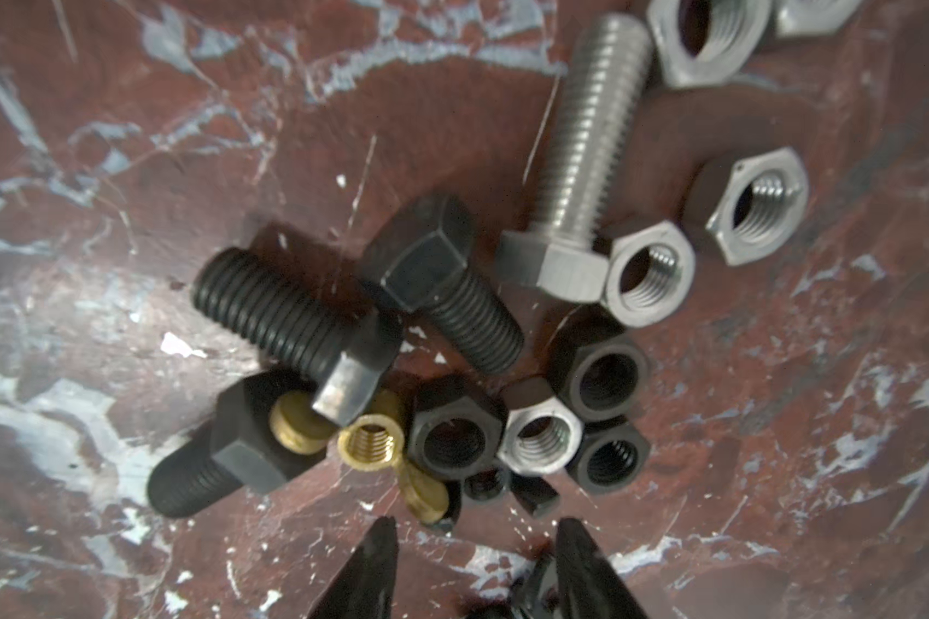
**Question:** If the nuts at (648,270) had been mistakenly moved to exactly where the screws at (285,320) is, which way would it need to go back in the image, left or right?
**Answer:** right

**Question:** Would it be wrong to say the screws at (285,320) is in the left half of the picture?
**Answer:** no

